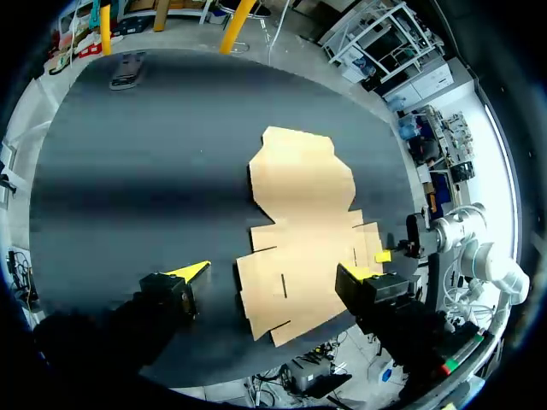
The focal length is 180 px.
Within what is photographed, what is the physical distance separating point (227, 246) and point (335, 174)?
27.4 centimetres

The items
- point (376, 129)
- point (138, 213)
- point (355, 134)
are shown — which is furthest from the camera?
point (376, 129)

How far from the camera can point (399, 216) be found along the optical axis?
51.7cm

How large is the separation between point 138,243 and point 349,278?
24.8 cm

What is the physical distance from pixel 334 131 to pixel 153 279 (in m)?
0.473

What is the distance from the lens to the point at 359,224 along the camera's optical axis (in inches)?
15.36

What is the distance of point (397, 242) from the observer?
48.3 cm

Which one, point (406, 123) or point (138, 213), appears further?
point (406, 123)

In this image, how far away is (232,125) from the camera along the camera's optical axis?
0.295 m

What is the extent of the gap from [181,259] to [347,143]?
0.460 metres

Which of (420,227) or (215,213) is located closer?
(215,213)

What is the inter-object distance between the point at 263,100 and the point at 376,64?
10.900ft

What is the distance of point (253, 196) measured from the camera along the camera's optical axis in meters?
0.284

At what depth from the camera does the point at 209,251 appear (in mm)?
235

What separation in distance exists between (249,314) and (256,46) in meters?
2.323

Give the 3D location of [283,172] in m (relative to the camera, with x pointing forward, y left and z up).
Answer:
(0.318, -0.015, 0.049)

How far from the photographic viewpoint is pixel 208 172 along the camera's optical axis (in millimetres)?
258

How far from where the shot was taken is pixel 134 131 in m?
0.209

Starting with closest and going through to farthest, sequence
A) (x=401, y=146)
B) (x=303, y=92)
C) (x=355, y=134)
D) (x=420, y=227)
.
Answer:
(x=420, y=227) < (x=303, y=92) < (x=355, y=134) < (x=401, y=146)

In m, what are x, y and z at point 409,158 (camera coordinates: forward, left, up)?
(2.837, -2.723, 0.850)

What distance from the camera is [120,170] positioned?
0.191 metres

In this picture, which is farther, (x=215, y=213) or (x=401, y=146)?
(x=401, y=146)

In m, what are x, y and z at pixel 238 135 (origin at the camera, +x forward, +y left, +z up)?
(0.295, 0.064, 0.113)
